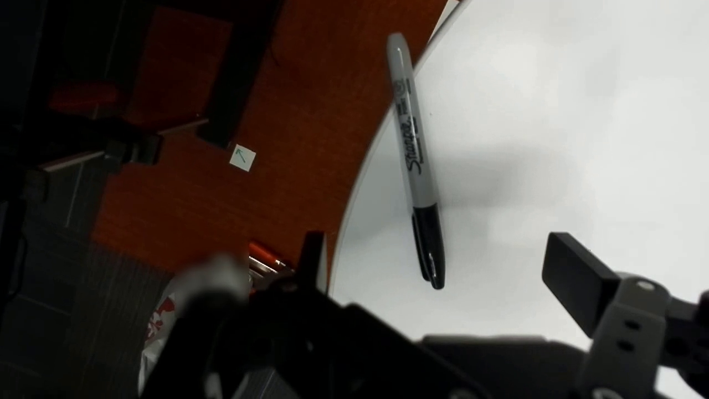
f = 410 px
### Tell me the distance from the camera to the surface at x=84, y=200. I need it in cm. Roughly is fine. Tell me briefly.
About 103 centimeters.

### Report the depth value at the surface at x=530, y=275. I need it in cm. Roughly is fine. Tell me briefly.
Maybe 24 centimeters.

### Depth to the surface at x=648, y=364, please. I need it in cm. Roughly is fine. Tell me briefly.
Roughly 8 centimeters.

### Work out which of the surface at x=544, y=25 and the surface at x=463, y=280 is closer to the camera. Tell me briefly.
The surface at x=544, y=25, I think.

### Does the gap between the lens and the surface at x=361, y=149 exceed 180 centimeters?
no

### How far from the camera would you say the surface at x=90, y=272 is? I need it in cm. Roughly is fine. Tell me briefly.
Roughly 110 centimeters.

